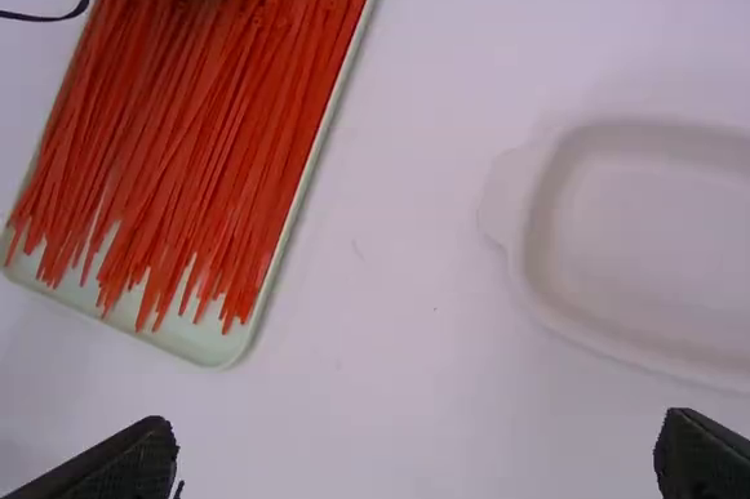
In a straight line, how far is the white dish at (510, 205) from the fingertips?
1) 34.7 centimeters
2) 9.8 centimeters
3) 22.8 centimeters
4) 14.9 centimeters
3)
The pale tray at (192, 343) on the left side of the tool?
1) No
2) Yes
2)
What is the forward (approach-axis) distance from the jaw tips to the pale tray at (192, 343)?
1) 8.3 centimeters
2) 17.2 centimeters
3) 11.9 centimeters
4) 24.8 centimeters
4)
